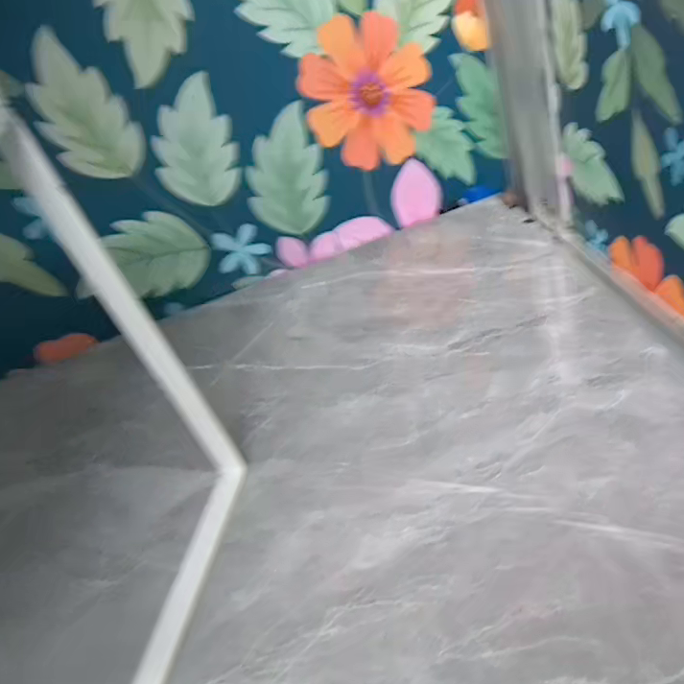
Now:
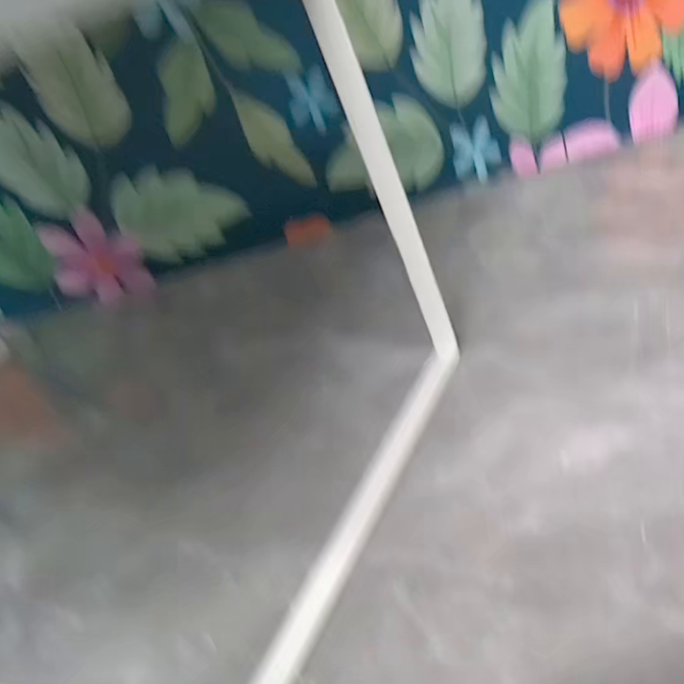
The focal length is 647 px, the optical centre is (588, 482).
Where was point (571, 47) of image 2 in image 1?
[324, 147]
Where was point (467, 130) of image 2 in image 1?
[229, 233]
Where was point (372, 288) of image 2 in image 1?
[146, 410]
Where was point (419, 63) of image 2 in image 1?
[168, 178]
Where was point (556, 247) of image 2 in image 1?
[335, 349]
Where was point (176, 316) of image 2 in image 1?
out of view
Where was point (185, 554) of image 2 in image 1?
out of view
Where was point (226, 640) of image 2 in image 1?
out of view
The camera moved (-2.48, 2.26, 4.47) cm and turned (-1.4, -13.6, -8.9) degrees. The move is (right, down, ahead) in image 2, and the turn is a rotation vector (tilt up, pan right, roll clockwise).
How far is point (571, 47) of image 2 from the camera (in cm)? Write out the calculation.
Same point in image 1: (324, 147)
Lens distortion: small, but non-square pixels can throw off triangulation
Depth by eye ≈ 41.7 cm
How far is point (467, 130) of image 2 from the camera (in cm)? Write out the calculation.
Same point in image 1: (229, 233)
Lens distortion: small, but non-square pixels can throw off triangulation
Depth by eye ≈ 43.0 cm
